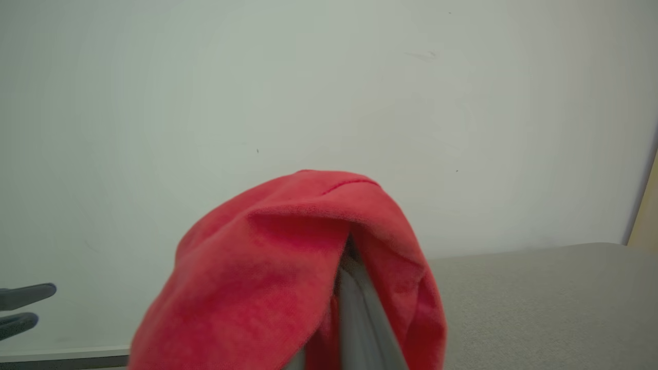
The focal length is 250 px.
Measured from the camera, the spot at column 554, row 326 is 0.346 metres away.
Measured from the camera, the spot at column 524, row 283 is 0.451 metres away.
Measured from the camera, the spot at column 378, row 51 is 0.572 metres away.
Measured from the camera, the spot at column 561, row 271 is 0.487 metres away.
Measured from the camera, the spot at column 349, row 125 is 0.610 metres away.
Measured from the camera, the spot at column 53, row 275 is 0.585 metres away.
